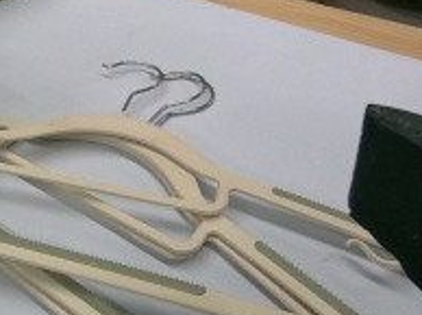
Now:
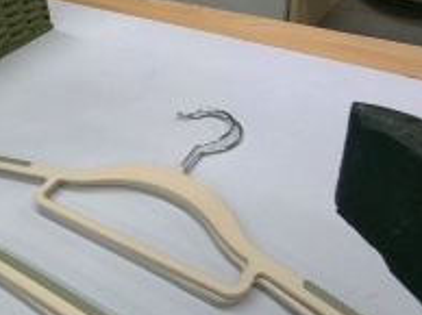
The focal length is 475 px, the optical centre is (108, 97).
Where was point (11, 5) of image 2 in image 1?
out of view
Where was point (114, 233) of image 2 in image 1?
[70, 186]
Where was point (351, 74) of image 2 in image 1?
[332, 46]
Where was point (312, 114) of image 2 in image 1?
[286, 81]
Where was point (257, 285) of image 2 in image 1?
[209, 244]
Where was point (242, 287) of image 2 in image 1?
[193, 245]
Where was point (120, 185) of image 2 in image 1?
[83, 140]
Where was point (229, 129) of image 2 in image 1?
[200, 91]
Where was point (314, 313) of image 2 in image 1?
[263, 273]
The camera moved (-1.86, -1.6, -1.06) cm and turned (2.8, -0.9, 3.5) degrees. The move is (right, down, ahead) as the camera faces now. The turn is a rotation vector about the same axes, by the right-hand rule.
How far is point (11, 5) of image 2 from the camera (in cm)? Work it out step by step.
Match in image 1: out of view, so can't triangulate
Estimated depth: about 52.2 cm
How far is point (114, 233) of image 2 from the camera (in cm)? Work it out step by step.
Match in image 1: (70, 186)
Lens distortion: small
With the camera's turn undone = (70, 186) rotated by (-2.8, 0.9, -3.5) degrees = (83, 212)
Disparity in x = 83 - 114 = -31 px
Pixels from centre = 83 - 108 = -25 px
Depth = (focal length * move right - pixels from centre * move ahead) / disparity = (475 * (-1.86) - (-25) * (-1.06)) / (-31) = (-883.5 - 26.5) / (-31) = -910 / (-31) = 29.4 cm
